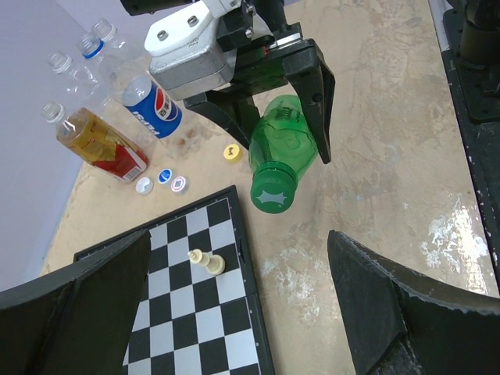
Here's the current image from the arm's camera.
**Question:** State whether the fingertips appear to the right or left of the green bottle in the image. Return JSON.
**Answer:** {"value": "left"}

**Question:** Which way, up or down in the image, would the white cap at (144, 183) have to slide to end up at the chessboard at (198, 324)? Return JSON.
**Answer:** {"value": "down"}

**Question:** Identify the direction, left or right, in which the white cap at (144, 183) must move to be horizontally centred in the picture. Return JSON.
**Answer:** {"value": "right"}

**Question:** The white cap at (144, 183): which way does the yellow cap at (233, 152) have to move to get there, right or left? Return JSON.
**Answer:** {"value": "left"}

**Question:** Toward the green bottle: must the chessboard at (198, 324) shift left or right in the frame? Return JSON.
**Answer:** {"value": "right"}

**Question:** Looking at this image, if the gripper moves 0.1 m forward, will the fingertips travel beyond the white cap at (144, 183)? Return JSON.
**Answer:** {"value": false}

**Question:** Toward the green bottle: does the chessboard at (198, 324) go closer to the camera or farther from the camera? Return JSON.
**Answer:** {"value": "closer"}

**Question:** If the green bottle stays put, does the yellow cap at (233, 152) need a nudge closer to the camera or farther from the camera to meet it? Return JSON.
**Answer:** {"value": "closer"}

